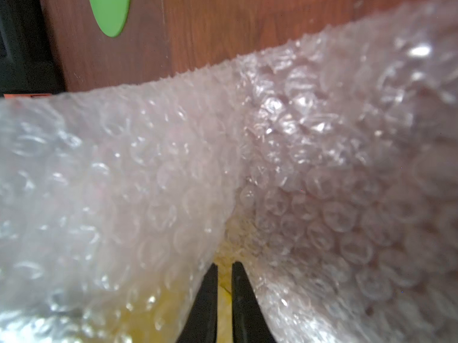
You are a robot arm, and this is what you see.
<question>Looking through the wrist camera, do I go up or down to face the bubble wrap at 352,133 head-on?</question>
<answer>up</answer>
<question>is the bubble wrap at 352,133 left of the jaws
(Y/N)</question>
<answer>N</answer>
